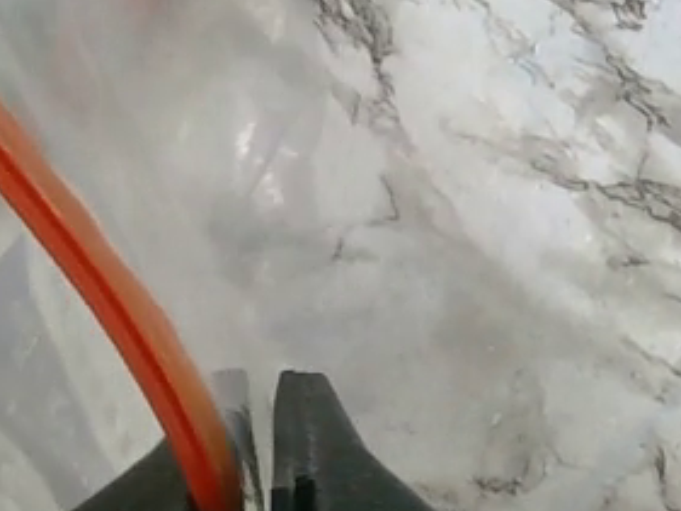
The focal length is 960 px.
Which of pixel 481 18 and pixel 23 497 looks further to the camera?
pixel 23 497

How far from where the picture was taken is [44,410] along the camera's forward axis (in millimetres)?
388

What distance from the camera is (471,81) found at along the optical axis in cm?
34.1

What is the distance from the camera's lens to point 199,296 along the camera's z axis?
0.369m

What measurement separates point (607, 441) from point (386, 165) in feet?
0.402

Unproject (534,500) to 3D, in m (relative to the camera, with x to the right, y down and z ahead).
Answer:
(0.062, 0.078, 0.304)

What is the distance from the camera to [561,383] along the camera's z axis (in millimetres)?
308

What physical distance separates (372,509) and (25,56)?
1.271 feet

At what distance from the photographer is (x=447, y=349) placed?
0.325 metres

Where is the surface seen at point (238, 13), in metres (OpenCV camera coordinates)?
(-0.041, -0.098, 0.387)

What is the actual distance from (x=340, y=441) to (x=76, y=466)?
0.295 metres

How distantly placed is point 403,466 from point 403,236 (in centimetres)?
8.0

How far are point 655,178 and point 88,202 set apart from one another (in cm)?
22.5

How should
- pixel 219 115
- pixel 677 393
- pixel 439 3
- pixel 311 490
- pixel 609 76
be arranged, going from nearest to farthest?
pixel 311 490 → pixel 677 393 → pixel 609 76 → pixel 439 3 → pixel 219 115

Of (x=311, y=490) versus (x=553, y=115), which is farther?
(x=553, y=115)

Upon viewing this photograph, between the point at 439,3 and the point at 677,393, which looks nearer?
the point at 677,393

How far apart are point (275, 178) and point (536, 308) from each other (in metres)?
0.112

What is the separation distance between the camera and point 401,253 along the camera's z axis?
33.9 centimetres

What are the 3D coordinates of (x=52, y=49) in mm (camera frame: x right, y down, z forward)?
(-129, -92, 423)

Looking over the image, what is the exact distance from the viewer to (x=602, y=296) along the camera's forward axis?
0.309 metres

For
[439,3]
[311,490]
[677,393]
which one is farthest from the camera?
[439,3]

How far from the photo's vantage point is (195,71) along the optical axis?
1.278 ft

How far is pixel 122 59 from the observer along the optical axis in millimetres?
406
